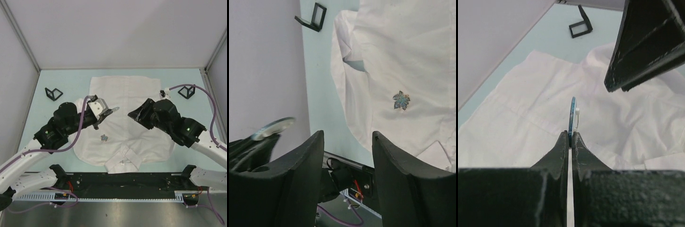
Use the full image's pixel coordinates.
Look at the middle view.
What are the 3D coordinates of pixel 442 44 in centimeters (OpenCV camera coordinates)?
(17.8, -12.2, 32.0)

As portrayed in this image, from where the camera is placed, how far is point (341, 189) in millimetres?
537

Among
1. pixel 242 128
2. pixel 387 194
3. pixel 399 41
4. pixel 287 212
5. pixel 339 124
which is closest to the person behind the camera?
pixel 287 212

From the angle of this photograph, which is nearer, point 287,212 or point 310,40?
point 287,212

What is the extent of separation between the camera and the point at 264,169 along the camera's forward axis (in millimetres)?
77

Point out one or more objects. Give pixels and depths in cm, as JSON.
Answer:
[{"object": "shirt", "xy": [423, 56], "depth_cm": 35.0}]

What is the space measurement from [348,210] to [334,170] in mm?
147

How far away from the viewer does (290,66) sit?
770mm

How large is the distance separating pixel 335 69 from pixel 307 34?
0.899 ft

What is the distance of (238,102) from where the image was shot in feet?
2.181

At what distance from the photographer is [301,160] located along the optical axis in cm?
9.0

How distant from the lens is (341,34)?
1.724 feet

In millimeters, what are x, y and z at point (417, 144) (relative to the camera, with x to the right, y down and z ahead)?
(156, 65, 381)

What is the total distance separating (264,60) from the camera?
710mm

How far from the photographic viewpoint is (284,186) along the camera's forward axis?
62mm

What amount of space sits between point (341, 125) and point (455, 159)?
13.80 inches

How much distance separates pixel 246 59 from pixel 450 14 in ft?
2.118

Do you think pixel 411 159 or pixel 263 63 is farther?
pixel 263 63
